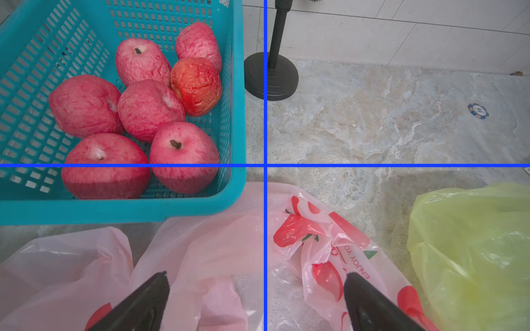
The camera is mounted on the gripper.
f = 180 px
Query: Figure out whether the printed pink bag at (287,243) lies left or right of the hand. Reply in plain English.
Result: In this image, the printed pink bag at (287,243) sits on the gripper's right.
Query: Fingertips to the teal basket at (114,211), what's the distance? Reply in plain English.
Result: The separation between the fingertips and the teal basket at (114,211) measures 11.5 cm.
